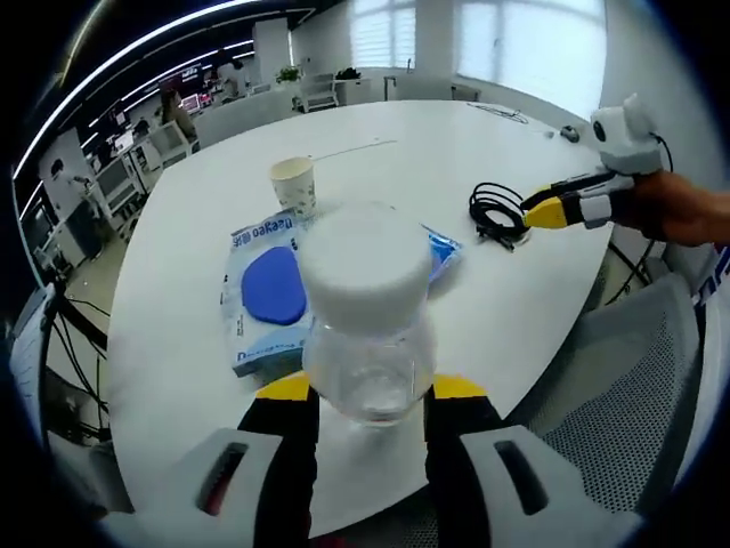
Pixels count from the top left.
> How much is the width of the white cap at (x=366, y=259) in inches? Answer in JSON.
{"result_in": 1.2}
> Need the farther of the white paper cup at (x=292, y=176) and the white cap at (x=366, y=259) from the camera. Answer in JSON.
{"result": "white paper cup"}
